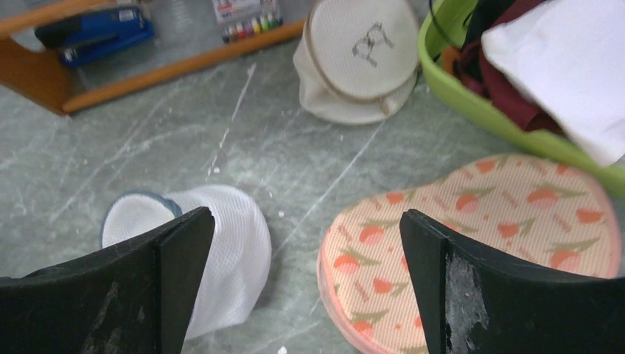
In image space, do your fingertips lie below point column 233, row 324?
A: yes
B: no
B: no
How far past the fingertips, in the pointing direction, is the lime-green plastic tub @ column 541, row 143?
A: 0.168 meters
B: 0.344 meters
A: 0.168 meters
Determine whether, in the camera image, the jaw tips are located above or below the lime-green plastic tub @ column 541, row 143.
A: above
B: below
B: below
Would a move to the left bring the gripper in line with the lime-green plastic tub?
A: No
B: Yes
A: No
